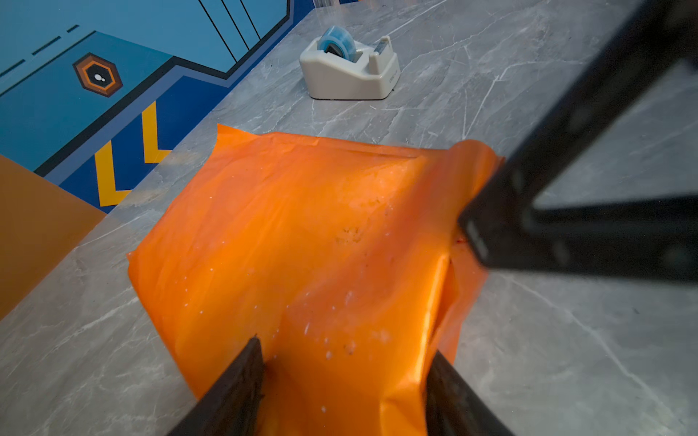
**Looking at the frame, which way is the dispenser from the dark blue strip, up or down? Return JSON.**
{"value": "up"}

**Is the dark blue strip to be moved right or left in the image to line up with the gripper, which stays still? Return JSON.**
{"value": "right"}

**Looking at the picture, are the fingertips to the right or to the left of the dispenser? Return JSON.**
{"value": "left"}

